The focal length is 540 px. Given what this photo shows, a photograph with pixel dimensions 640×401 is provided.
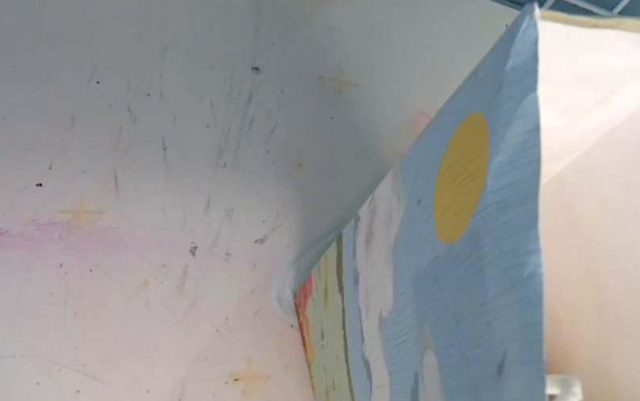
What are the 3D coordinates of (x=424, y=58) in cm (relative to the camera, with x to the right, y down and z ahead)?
(9.0, -10.7, 46.9)

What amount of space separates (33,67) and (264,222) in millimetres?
166

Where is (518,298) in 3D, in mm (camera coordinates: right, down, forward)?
(38, 17, 98)

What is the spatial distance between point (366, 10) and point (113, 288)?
0.279 meters

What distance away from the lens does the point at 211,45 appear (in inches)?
17.12

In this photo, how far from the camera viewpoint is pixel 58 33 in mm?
418

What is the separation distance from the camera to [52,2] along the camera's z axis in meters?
0.425

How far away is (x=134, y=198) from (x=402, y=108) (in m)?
0.206

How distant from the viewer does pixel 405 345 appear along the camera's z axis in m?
0.161

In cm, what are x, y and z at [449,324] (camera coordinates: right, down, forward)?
(3.2, 2.9, 12.8)

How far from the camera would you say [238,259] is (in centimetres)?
37.5

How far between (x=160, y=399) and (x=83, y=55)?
21.9 cm

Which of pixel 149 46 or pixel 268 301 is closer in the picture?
pixel 268 301

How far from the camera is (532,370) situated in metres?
0.092

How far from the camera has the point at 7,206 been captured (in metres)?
0.367

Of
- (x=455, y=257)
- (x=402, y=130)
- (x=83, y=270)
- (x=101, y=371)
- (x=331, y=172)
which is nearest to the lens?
(x=455, y=257)

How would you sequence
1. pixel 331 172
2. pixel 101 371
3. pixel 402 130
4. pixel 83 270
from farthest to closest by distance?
pixel 402 130, pixel 331 172, pixel 83 270, pixel 101 371

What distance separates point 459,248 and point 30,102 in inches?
13.67

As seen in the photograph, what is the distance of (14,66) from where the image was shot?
403mm

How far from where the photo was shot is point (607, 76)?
6.04 inches

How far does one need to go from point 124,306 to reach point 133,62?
159mm

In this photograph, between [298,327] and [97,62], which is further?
[97,62]
